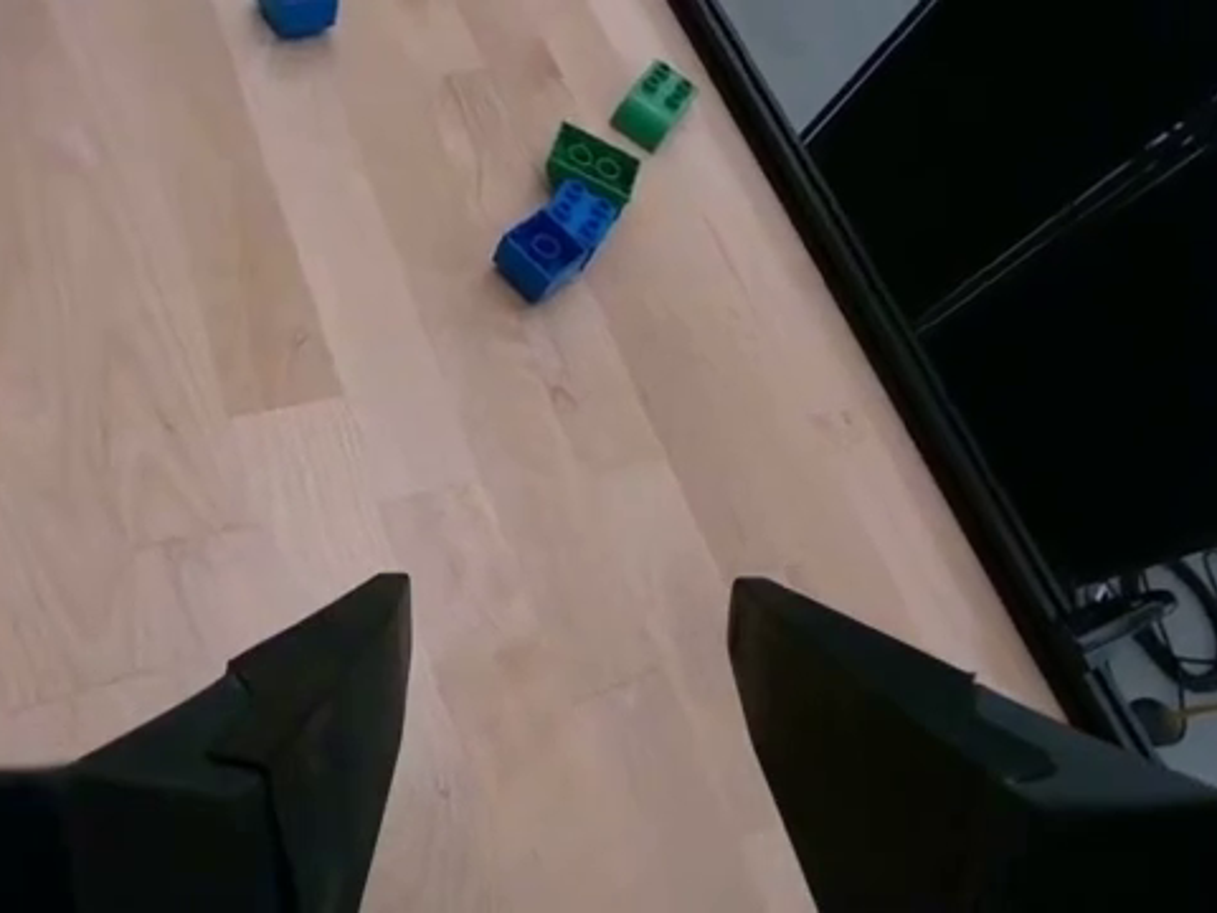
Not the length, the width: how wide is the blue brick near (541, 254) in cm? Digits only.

3.8

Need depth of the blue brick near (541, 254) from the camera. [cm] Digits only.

38.7

